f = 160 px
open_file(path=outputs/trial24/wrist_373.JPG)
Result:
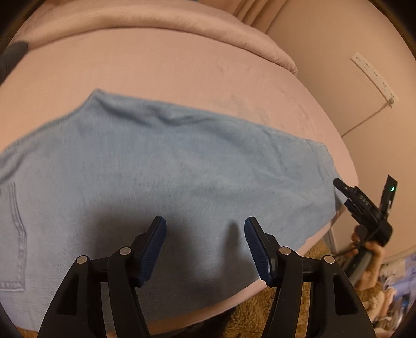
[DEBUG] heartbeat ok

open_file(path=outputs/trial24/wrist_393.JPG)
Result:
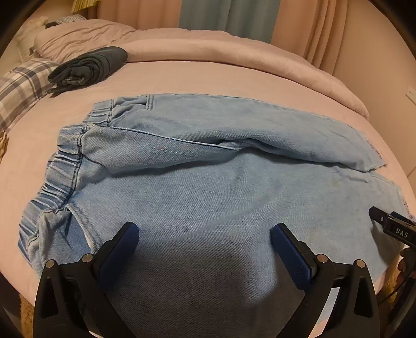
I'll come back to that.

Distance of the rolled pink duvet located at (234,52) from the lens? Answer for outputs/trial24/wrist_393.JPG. about 42.5 cm
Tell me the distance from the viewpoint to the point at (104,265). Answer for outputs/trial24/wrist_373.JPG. about 6.0 cm
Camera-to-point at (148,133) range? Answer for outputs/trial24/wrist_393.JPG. about 11.5 cm
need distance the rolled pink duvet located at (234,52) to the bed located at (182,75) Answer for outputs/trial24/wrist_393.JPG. about 25.8 cm
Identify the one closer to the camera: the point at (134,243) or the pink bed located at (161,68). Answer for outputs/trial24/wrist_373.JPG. the point at (134,243)
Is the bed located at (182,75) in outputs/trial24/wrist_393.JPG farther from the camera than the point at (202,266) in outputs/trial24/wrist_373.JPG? yes
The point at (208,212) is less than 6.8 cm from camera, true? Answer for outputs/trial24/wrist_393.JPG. no
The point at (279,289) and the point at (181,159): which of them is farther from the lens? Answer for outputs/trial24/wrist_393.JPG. the point at (181,159)
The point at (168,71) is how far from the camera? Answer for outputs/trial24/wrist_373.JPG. about 21.6 cm
